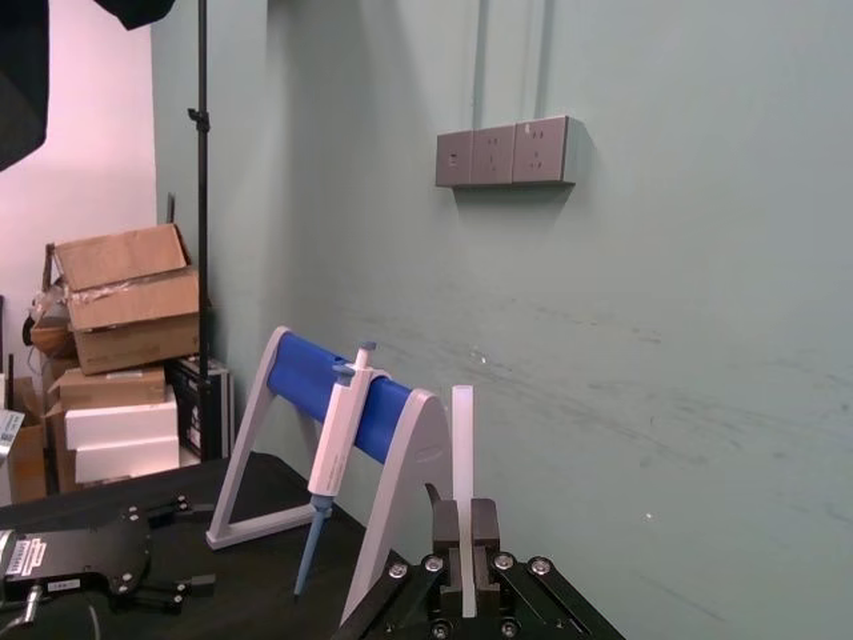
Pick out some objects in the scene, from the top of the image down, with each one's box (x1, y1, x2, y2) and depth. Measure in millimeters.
1. grey wall socket: [513, 116, 577, 184]; 729 mm
2. grey wall socket: [470, 125, 516, 185]; 797 mm
3. grey wall socket: [436, 131, 474, 187]; 863 mm
4. brown cardboard box: [55, 225, 199, 375]; 1656 mm
5. brown cardboard box: [51, 367, 165, 411]; 1588 mm
6. brown cardboard box: [5, 377, 47, 504]; 1792 mm
7. white box: [65, 388, 177, 449]; 1576 mm
8. brown cardboard box: [43, 403, 81, 493]; 1672 mm
9. white box: [76, 435, 180, 483]; 1630 mm

